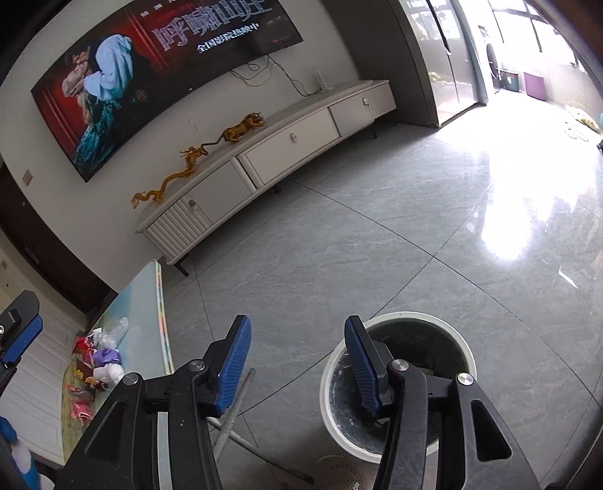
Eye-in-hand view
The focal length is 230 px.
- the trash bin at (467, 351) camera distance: 26.2 centimetres
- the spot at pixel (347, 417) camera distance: 32.7 centimetres
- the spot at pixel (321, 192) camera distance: 119.2 centimetres
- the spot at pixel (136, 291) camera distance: 38.9 centimetres
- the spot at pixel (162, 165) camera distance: 108.5 centimetres
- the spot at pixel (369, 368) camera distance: 7.8 centimetres
